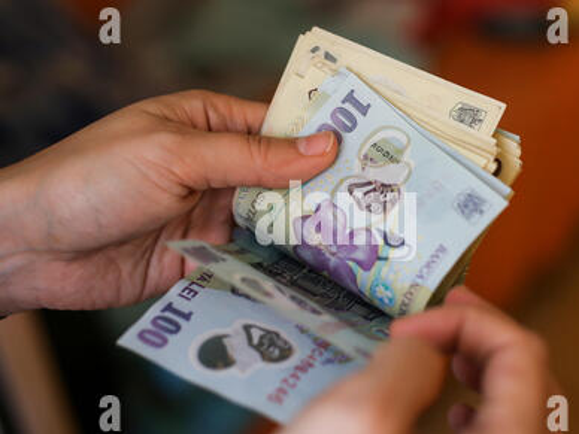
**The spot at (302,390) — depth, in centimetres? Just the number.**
28.3

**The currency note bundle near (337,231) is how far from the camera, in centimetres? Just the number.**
31.4

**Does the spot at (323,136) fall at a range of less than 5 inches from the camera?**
No

